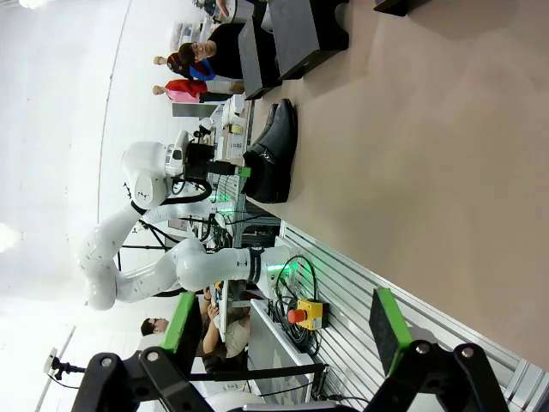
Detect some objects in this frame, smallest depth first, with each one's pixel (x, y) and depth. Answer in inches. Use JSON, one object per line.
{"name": "black tripod", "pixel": [57, 365], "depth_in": 19.2}
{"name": "black leather shoe", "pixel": [270, 159], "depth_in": 29.1}
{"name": "black leather shoe", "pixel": [270, 117], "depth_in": 32.8}
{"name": "white cardboard box", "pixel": [236, 144], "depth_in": 82.0}
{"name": "mannequin", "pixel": [181, 90], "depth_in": 173.4}

